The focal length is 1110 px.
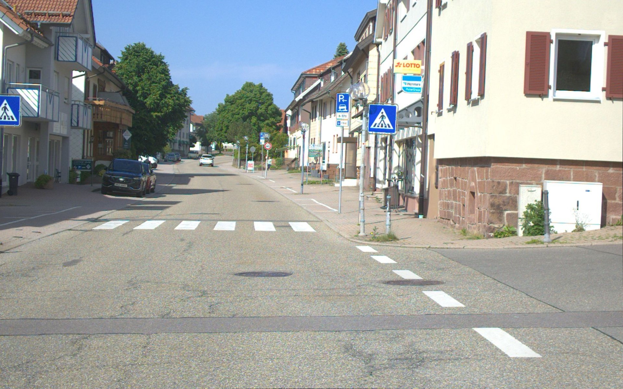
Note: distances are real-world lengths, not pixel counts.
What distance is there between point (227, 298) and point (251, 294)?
487 millimetres

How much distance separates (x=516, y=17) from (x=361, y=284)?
998 centimetres

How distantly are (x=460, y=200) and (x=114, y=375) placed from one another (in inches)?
831

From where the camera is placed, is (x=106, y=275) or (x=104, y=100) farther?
(x=104, y=100)

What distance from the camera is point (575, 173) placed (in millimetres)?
22531

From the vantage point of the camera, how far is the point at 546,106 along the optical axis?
2233cm

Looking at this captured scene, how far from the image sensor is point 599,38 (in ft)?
73.9

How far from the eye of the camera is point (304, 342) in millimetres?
9492

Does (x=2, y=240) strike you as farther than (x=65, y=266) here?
Yes

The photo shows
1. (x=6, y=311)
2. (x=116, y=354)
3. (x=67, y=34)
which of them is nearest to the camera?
(x=116, y=354)

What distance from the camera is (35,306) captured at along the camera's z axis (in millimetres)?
11954

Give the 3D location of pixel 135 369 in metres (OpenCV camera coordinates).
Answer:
(-1.29, 1.32, 8.29)

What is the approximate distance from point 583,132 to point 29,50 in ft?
104

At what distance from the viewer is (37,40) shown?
49582 mm

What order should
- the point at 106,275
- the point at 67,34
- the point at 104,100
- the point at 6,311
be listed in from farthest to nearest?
the point at 104,100 > the point at 67,34 > the point at 106,275 > the point at 6,311

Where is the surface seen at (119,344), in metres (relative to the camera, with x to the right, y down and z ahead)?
(-1.61, 1.30, 9.46)

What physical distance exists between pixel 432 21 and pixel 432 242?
1410cm

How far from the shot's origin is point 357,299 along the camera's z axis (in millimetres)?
12526

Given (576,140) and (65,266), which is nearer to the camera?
(65,266)

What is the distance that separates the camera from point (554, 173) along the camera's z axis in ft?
73.8

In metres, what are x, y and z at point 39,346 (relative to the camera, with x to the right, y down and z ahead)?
(-2.25, 1.29, 9.26)

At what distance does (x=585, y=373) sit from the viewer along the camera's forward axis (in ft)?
26.7

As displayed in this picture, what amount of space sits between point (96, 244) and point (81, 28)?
35.8m
